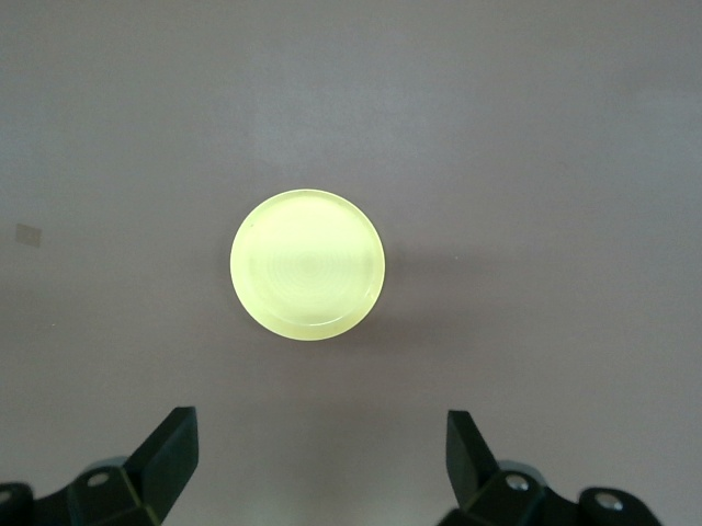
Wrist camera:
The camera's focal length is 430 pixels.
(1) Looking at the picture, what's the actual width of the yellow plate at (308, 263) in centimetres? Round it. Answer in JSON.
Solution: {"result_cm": 19}
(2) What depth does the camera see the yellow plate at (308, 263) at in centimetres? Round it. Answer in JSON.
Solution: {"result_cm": 52}
